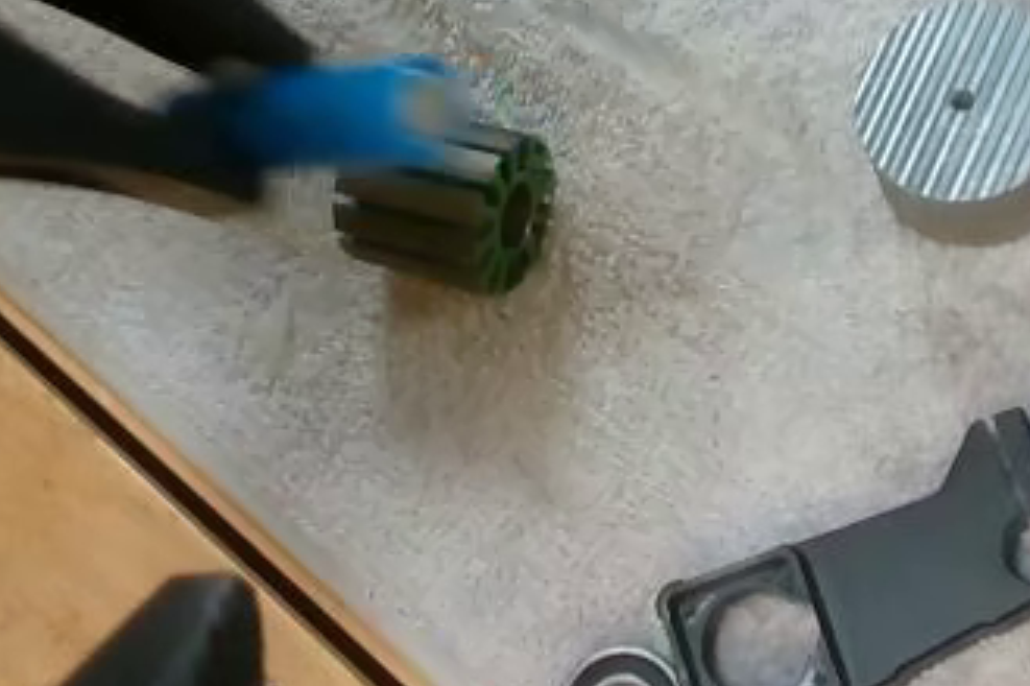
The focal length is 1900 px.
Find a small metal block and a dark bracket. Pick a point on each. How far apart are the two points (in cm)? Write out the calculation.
Small metal block: pixel (972, 126), depth ≈ 42.3 cm
Dark bracket: pixel (909, 584), depth ≈ 40.5 cm
Gap across the image ≈ 9.9 cm
Depth gap = 42.3 − 40.5 = 1.8 cm
Distance = √(gap across the image² + depth gap²) = √(9.9² + 1.8²) = 10.1 cm
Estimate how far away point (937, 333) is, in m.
0.44
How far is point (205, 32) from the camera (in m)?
0.32
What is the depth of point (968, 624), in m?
0.40
